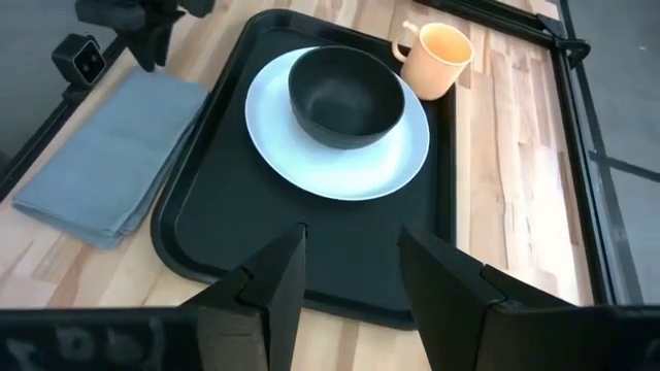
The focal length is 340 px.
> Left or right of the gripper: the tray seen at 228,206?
left
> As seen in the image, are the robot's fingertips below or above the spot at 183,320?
above
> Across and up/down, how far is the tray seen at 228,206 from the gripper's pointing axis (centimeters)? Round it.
left 13cm / down 11cm
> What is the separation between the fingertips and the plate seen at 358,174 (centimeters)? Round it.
approx. 34cm
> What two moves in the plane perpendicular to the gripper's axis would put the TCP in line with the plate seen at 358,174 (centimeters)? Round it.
right 3cm / down 9cm
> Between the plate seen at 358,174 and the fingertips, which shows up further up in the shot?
the plate seen at 358,174
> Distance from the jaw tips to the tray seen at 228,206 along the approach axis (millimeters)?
approx. 271mm
